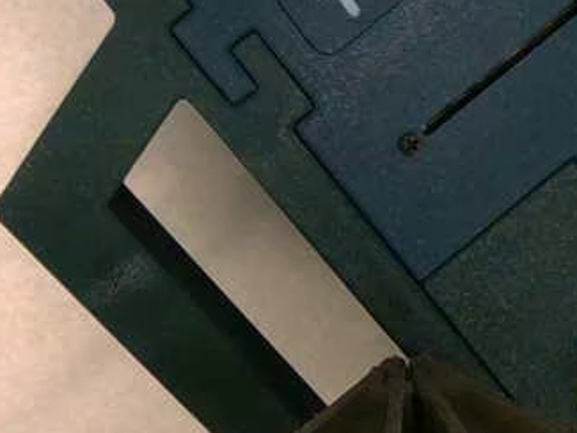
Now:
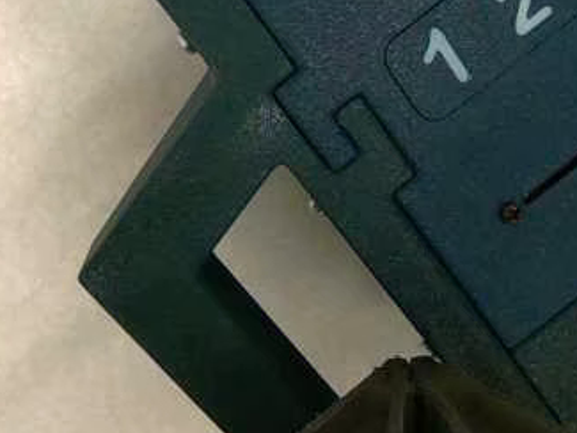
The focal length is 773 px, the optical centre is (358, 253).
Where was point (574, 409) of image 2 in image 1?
[490, 341]
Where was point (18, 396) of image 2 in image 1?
out of view
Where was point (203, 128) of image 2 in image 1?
[104, 63]
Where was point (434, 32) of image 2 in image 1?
out of view
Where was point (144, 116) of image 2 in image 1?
hidden
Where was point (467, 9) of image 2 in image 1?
out of view
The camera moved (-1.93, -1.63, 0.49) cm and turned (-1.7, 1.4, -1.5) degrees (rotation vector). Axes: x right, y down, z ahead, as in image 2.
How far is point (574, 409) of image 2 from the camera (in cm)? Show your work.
Match in image 1: (490, 341)
Lens distortion: small
With the camera's turn undone = (490, 341) rotated by (1.7, -1.4, 1.5) degrees = (468, 321)
Disparity in x = 468 - 574 = -106 px
Pixels from centre = 468 - 358 = 110 px
Depth = (focal length * move right - pixels from centre * move ahead) / disparity = (773 * (-1.93) - 110 * 0.49) / (-106) = (-1491.89 - 53.9) / (-106) = -1545.79 / (-106) = 14.6 cm
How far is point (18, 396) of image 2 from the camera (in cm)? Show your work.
Match in image 1: out of view, so can't triangulate
Depth by eye ~ 21.2 cm
